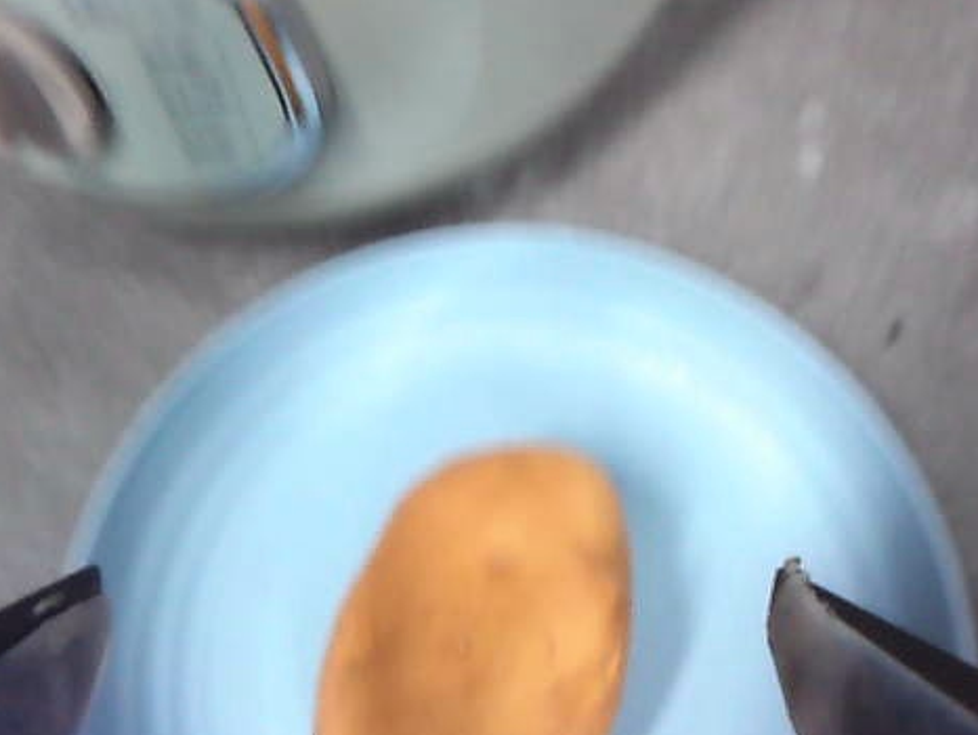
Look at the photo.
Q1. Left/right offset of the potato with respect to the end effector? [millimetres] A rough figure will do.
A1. Right 7 mm

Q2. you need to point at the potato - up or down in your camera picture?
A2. Down

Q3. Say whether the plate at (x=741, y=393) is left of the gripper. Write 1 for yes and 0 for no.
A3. 0

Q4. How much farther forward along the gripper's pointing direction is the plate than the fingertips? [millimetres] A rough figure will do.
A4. Around 107 mm

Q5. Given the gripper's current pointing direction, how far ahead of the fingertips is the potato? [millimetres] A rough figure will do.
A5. Around 27 mm

